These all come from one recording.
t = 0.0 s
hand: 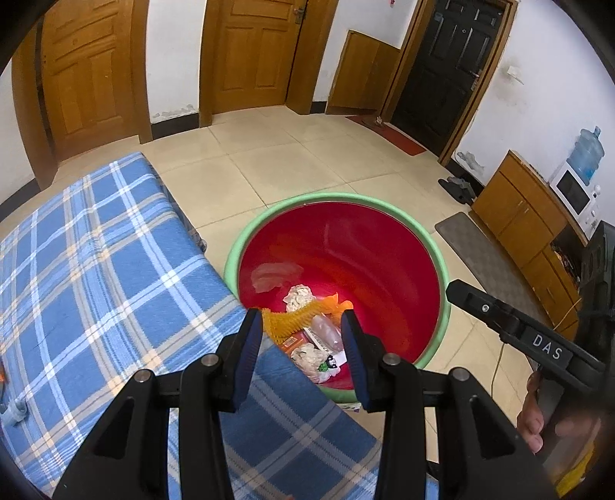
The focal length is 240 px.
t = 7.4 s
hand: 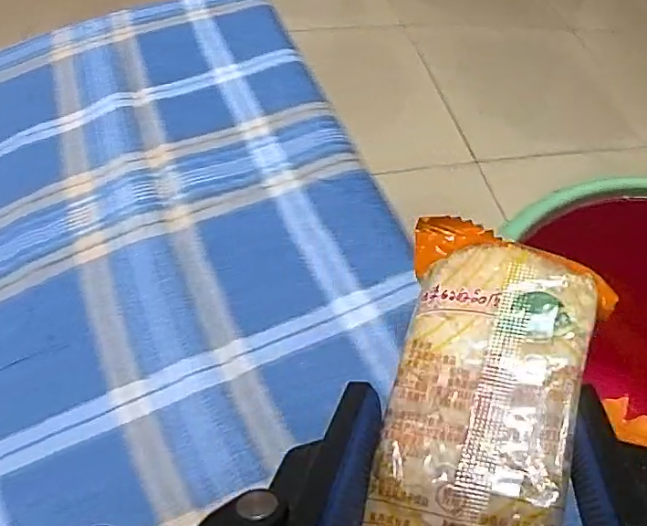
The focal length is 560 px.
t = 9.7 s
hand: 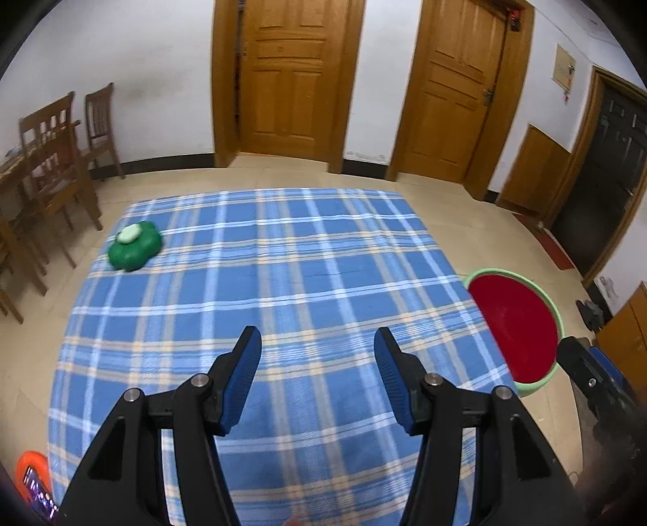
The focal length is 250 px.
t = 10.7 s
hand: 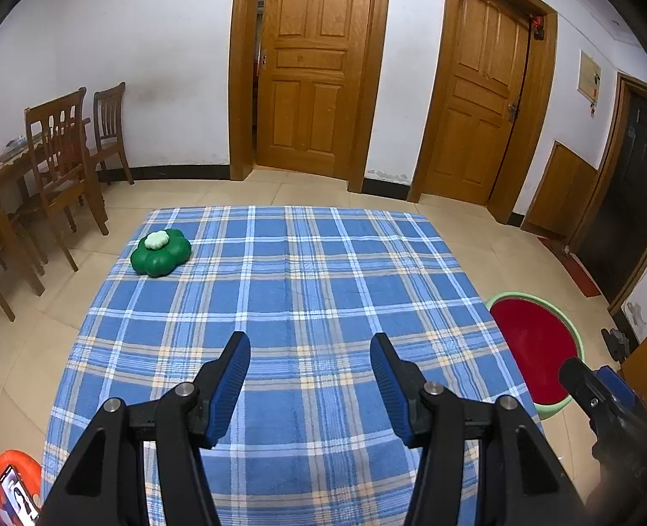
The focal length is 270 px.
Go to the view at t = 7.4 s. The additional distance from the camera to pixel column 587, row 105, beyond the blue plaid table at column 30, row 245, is 96 centimetres.
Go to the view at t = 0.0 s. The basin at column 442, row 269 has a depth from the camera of 24 centimetres.
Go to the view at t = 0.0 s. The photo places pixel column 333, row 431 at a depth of 12 centimetres.
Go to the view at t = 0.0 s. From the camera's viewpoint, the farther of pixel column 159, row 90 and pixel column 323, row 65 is pixel column 323, row 65.
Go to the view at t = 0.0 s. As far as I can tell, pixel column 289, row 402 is 13 centimetres from the camera.
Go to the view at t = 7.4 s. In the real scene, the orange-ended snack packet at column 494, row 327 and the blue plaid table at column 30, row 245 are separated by 19 centimetres, point to point.
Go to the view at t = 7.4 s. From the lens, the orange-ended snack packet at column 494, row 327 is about 11 centimetres away.
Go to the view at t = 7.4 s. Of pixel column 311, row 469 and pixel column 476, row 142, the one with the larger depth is pixel column 476, row 142.
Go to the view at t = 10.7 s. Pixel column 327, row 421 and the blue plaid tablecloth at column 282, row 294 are 16 centimetres apart.
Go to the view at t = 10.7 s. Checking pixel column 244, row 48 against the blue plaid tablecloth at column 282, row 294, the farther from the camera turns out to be pixel column 244, row 48.
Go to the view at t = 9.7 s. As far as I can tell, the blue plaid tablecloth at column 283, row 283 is 29 centimetres from the camera.
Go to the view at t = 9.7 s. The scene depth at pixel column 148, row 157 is 158 centimetres.
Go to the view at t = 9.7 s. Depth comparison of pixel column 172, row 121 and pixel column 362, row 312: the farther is pixel column 172, row 121.
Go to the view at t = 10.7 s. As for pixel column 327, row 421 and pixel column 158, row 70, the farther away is pixel column 158, row 70.
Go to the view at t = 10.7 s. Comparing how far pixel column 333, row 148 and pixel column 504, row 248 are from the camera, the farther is pixel column 333, row 148.
